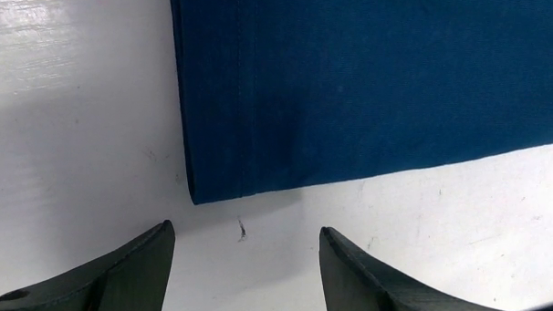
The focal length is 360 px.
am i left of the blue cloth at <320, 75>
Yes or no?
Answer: Yes
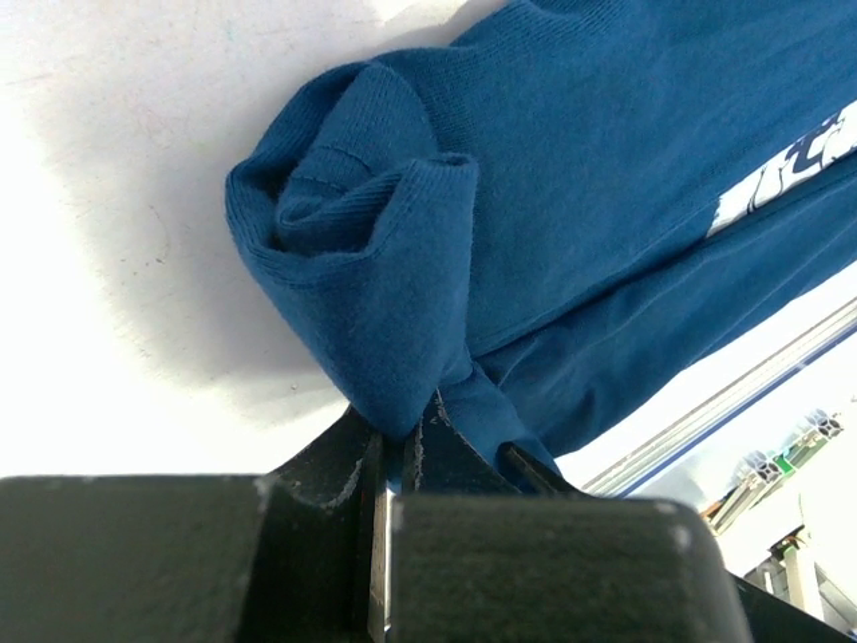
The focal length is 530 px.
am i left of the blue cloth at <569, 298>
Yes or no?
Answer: Yes
